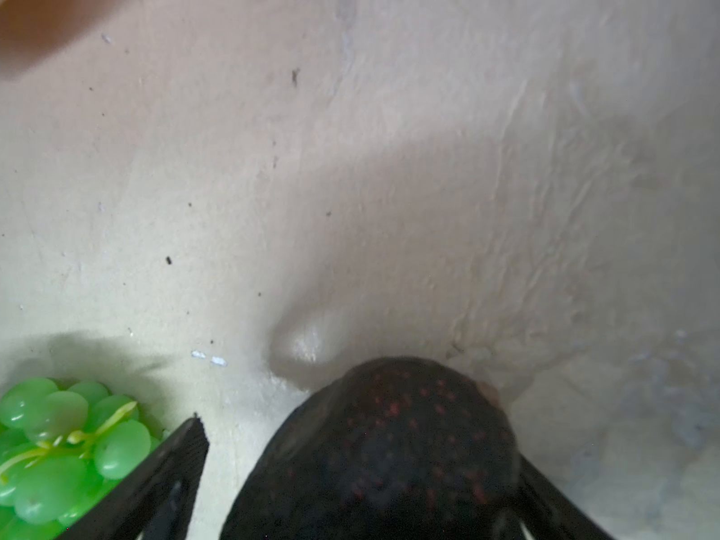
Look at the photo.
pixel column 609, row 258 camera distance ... 3.3 inches
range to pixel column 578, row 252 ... 3.4 inches
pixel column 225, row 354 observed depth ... 4.5 inches
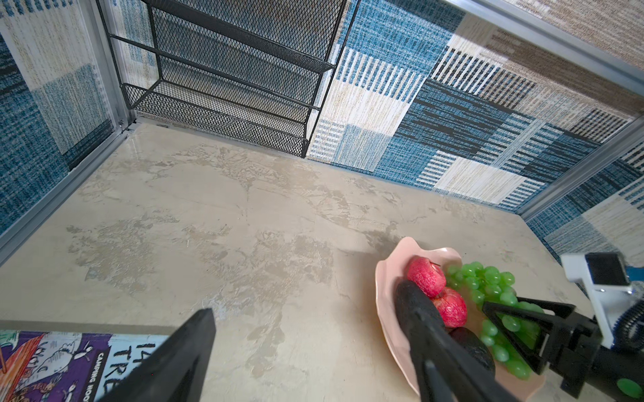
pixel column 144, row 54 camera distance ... 17.7 inches
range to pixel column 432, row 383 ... 3.1 inches
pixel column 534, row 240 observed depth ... 26.0 inches
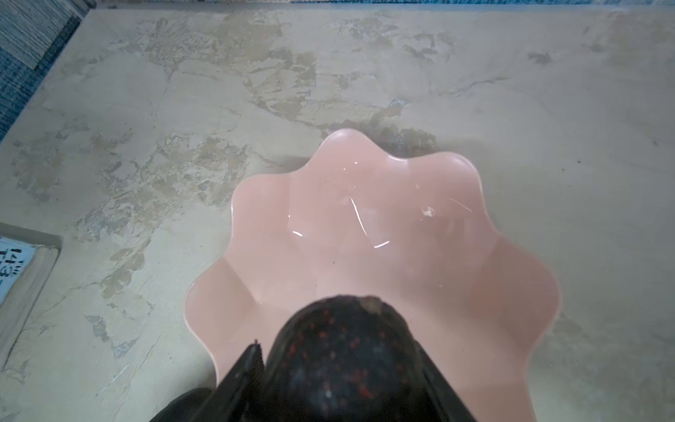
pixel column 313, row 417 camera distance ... 2.4 inches
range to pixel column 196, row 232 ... 11.3 inches
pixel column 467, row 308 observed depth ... 7.8 inches
